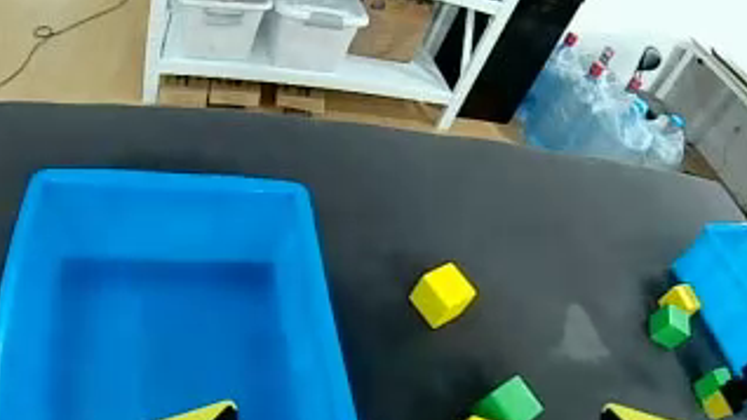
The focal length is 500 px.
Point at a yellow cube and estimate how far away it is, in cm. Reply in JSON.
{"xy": [442, 294], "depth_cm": 33.9}
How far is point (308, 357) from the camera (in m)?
0.25
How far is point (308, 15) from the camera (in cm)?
136.1
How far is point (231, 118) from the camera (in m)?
0.41
